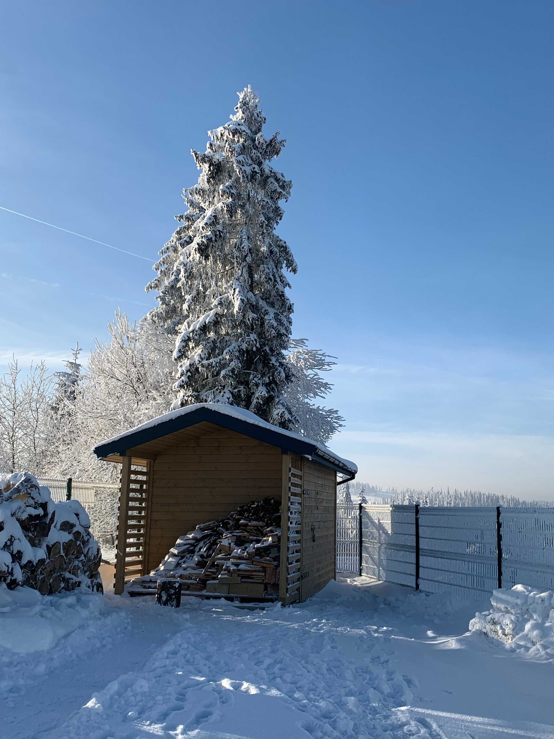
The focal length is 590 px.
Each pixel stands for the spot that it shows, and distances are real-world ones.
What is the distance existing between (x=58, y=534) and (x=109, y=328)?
50.3ft

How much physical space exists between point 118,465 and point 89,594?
11.5 m

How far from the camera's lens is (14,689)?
507 centimetres

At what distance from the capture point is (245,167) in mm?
18120

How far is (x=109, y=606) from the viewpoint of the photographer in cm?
922

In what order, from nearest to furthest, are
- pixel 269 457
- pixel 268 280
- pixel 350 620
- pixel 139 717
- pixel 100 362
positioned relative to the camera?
pixel 139 717 < pixel 350 620 < pixel 269 457 < pixel 268 280 < pixel 100 362

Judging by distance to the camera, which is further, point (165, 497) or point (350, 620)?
point (165, 497)

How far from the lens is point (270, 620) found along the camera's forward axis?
27.8 feet

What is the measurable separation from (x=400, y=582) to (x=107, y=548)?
10198mm

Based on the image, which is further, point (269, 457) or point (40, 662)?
point (269, 457)

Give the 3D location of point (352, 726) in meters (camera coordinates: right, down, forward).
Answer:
(0.55, 2.62, 4.21)

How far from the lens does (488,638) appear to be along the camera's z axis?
701 cm

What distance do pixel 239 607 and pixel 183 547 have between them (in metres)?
1.90

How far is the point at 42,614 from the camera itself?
6988 mm

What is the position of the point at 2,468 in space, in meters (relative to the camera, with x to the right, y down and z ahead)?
(-13.64, 4.93, 29.61)

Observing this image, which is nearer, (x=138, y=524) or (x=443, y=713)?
(x=443, y=713)

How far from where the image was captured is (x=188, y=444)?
1242 centimetres

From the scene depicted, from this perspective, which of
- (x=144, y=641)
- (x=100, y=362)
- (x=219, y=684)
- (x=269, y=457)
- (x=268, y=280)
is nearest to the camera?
(x=219, y=684)

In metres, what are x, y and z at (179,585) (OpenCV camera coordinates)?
(-1.62, 3.60, 9.72)

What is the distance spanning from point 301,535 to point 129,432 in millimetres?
3700

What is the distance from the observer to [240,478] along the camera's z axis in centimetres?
1216

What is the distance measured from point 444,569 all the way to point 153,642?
254 inches

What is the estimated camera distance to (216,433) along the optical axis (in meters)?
12.2
